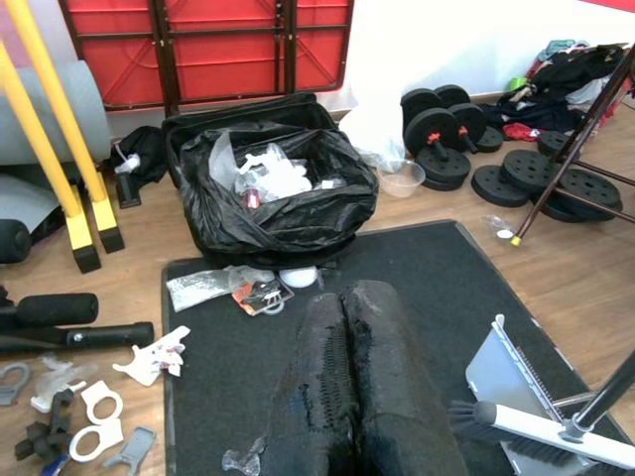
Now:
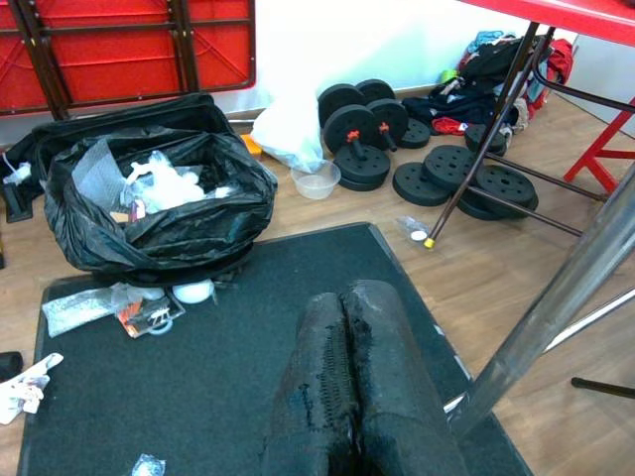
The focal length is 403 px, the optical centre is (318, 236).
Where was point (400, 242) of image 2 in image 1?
[487, 239]
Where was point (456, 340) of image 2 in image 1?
[554, 333]
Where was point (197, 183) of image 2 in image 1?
[305, 175]
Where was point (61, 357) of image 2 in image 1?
[188, 330]
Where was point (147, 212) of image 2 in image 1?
[265, 200]
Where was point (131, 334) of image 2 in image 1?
[249, 312]
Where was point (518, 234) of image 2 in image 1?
[601, 236]
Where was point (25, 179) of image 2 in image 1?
[134, 169]
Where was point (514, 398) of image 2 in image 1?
hidden
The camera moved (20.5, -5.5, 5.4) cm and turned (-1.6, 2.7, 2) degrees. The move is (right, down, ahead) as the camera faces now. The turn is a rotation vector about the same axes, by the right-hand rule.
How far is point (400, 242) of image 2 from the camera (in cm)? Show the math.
In image 1: (487, 239)
Lens distortion: small
With the camera's turn undone = (487, 239) rotated by (1.6, -2.7, -2) degrees = (465, 222)
Parallax in x = 465 - 400 = 65 px
Pixels from centre = 465 - 318 = 147 px
Depth = (focal length * move right - pixels from centre * move ahead) / parallax = (403 * 20.5 - 147 * 5.4) / 65 = (8261.5 - 793.8) / 65 = 7467.7 / 65 = 114.9 cm
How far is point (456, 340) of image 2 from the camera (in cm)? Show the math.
In image 1: (554, 333)
Lens distortion: small
With the camera's turn undone = (554, 333) rotated by (1.6, -2.7, -2) degrees = (531, 311)
Parallax in x = 531 - 456 = 75 px
Pixels from centre = 531 - 318 = 213 px
Depth = (focal length * move right - pixels from centre * move ahead) / parallax = (403 * 20.5 - 213 * 5.4) / 75 = (8261.5 - 1150.2) / 75 = 7111.3 / 75 = 94.8 cm
